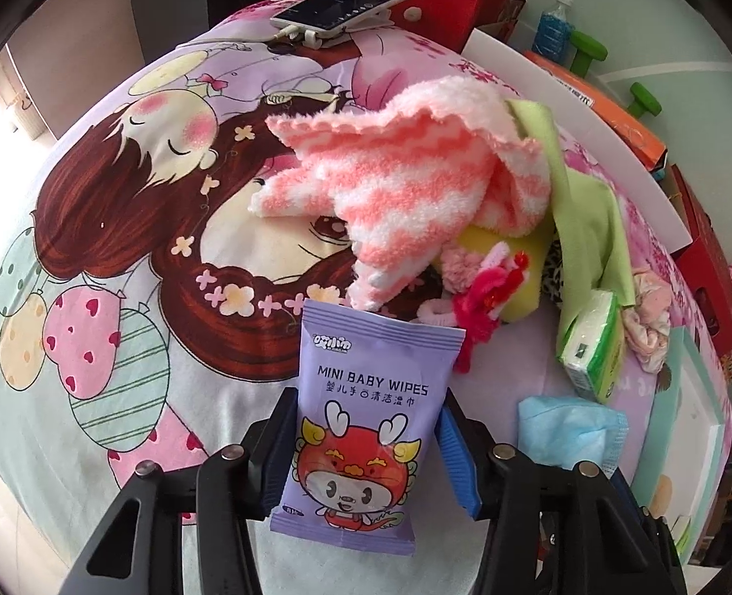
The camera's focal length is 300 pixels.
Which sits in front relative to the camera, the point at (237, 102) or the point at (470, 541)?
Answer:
The point at (470, 541)
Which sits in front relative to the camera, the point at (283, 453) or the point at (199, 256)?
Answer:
The point at (283, 453)
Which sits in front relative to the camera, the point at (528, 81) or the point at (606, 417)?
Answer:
The point at (606, 417)
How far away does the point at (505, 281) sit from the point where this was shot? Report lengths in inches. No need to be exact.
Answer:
Around 4 in
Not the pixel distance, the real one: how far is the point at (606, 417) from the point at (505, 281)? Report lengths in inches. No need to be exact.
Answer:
Around 4 in
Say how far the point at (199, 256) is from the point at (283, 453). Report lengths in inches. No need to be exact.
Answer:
Around 4 in
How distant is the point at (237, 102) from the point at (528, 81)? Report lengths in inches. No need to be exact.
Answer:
Around 13 in
